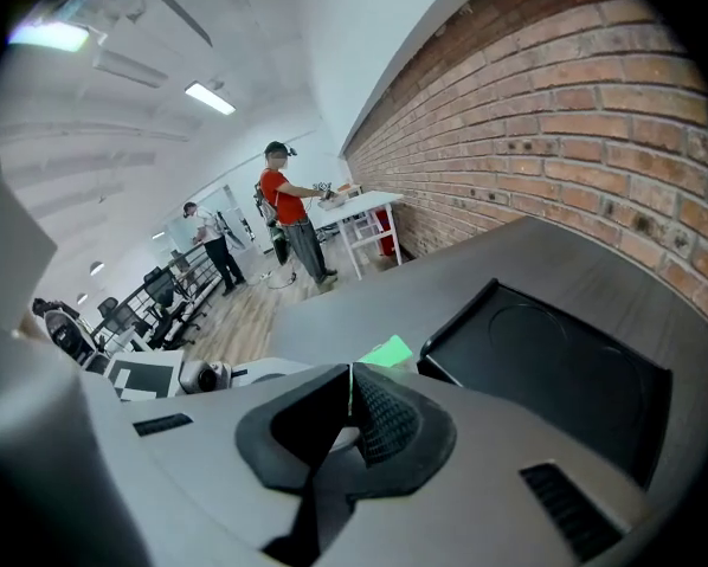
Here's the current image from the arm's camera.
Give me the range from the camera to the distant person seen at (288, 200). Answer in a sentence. Relative to the camera, the distant person seen at (288, 200) sits at a depth of 1.41 metres.
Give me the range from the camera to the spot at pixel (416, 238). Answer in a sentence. Relative to the camera, the spot at pixel (416, 238) sits at a depth of 1.46 metres.
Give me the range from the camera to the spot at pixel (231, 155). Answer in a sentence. Relative to the camera, the spot at pixel (231, 155) sits at a depth of 2.69 metres.
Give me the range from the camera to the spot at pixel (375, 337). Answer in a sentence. Relative to the camera, the spot at pixel (375, 337) sits at a depth of 0.29 metres.
